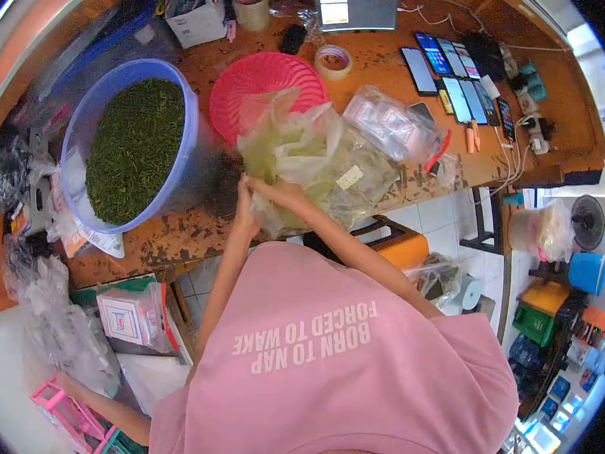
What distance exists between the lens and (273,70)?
488 mm

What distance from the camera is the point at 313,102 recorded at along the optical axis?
503 millimetres

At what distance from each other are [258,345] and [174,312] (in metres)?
0.482

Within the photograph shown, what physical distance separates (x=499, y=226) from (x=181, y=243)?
5.012 ft

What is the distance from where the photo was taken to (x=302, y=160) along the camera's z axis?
0.403 m

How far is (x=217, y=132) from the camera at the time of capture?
491 millimetres

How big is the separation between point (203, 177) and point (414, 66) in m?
0.665

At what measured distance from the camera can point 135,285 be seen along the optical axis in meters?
0.473

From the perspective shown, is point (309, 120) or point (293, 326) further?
point (309, 120)

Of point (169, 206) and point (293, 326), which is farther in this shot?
point (169, 206)

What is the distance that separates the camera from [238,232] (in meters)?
0.387

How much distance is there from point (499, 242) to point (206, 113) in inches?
62.35

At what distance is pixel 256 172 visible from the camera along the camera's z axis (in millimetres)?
393

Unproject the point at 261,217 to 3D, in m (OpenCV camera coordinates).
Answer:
(-0.073, -0.017, 0.408)

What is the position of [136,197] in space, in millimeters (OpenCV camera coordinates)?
(-244, -44, 280)

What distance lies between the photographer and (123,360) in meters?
0.487

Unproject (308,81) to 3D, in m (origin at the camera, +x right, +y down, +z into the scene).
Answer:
(0.020, -0.360, 0.499)

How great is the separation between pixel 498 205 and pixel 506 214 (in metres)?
0.087

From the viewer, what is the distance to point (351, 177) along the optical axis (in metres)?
0.523

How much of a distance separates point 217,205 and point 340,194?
284 mm
